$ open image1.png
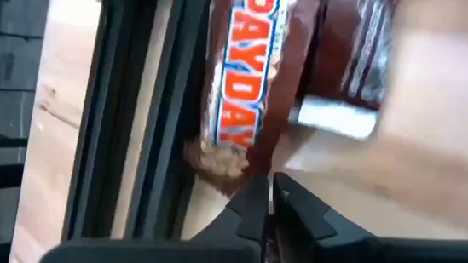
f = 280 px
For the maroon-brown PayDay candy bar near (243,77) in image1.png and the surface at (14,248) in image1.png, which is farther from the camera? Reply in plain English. Of the maroon-brown PayDay candy bar near (243,77) in image1.png and the surface at (14,248) in image1.png, the more distant from the viewpoint is the surface at (14,248) in image1.png.
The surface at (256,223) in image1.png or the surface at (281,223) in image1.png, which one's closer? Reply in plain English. Measured from the camera, the closer of the surface at (281,223) in image1.png and the surface at (256,223) in image1.png is the surface at (256,223) in image1.png.
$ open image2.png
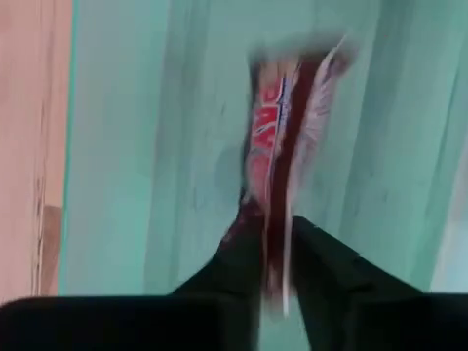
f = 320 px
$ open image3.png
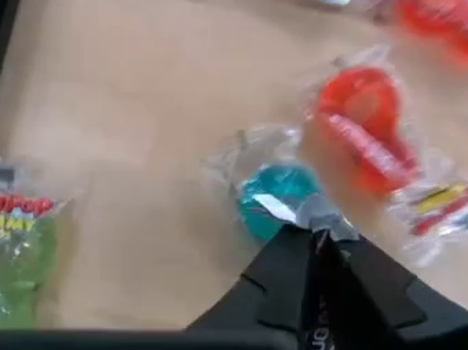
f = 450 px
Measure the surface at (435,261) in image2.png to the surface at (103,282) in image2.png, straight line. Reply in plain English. From the surface at (435,261) in image2.png to the surface at (103,282) in image2.png it is 198 mm.
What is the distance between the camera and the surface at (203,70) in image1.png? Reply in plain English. Looking through the camera, the surface at (203,70) in image1.png is about 121 mm away.
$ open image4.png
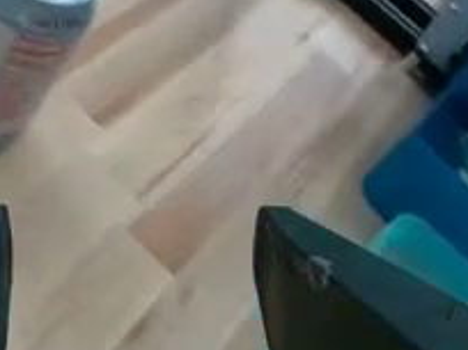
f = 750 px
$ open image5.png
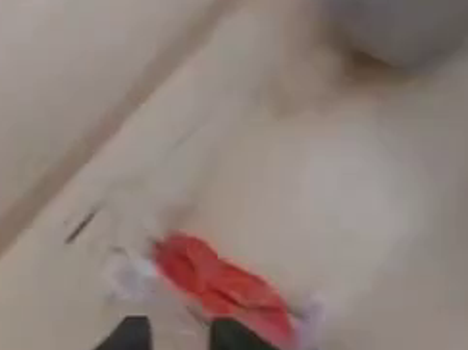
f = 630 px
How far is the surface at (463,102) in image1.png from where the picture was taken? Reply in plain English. The surface at (463,102) in image1.png has a depth from the camera of 80 mm.
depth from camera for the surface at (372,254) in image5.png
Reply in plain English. The distance from the camera to the surface at (372,254) in image5.png is 204 mm.
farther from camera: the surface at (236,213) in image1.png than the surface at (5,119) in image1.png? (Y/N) N
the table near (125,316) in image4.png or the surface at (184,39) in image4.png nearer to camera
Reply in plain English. Of the table near (125,316) in image4.png and the surface at (184,39) in image4.png, the shallower in depth is the table near (125,316) in image4.png.
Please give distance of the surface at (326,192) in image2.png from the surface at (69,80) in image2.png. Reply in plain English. The segment joining the surface at (326,192) in image2.png and the surface at (69,80) in image2.png has a length of 159 mm.
